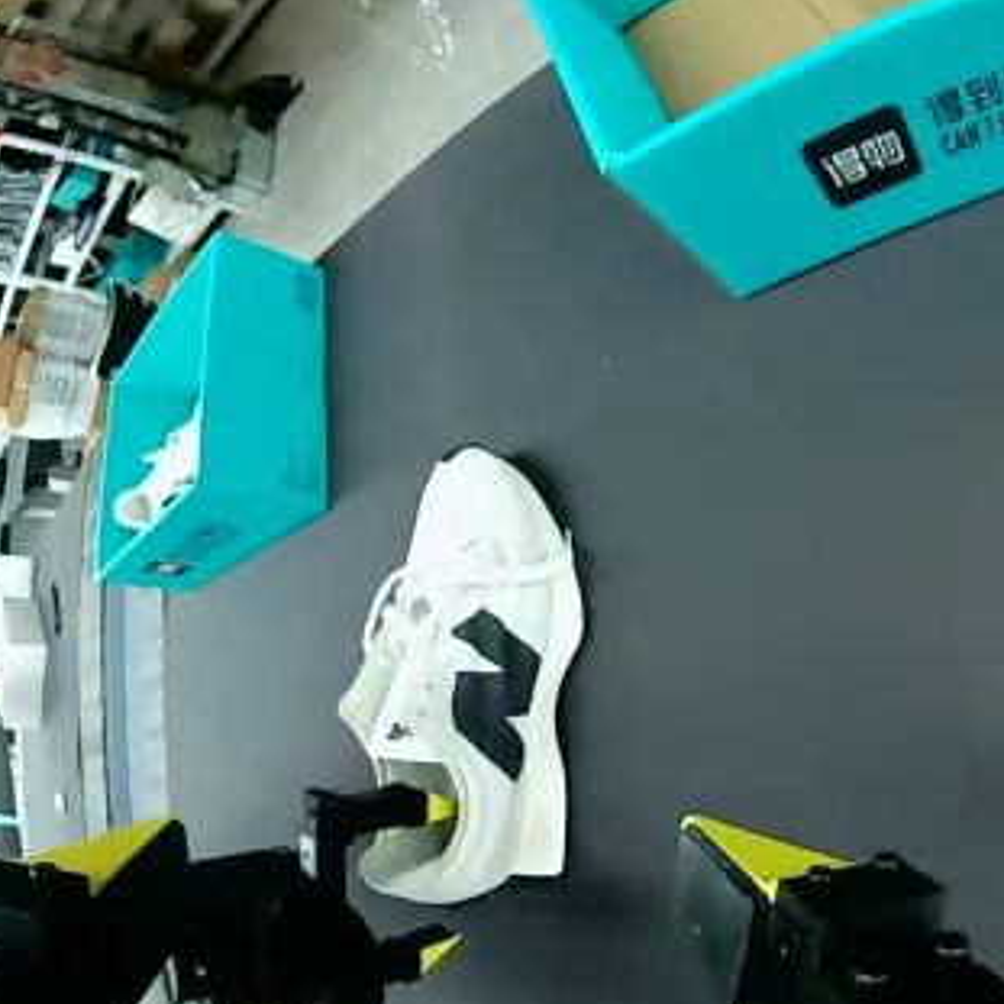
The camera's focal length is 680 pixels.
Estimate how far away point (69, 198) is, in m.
2.733
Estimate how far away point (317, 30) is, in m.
2.821
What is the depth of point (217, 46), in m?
3.656
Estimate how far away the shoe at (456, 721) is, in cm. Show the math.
Actual size ~ 28.0 cm
Opposite edges: (442, 901), (479, 450)
Size in the image = sqrt((479 - 442)**2 + (901 - 450)**2) = 453 px
Depth = focal length * actual size / size in the image = 680 * 28.0 / 453 = 42.0 cm
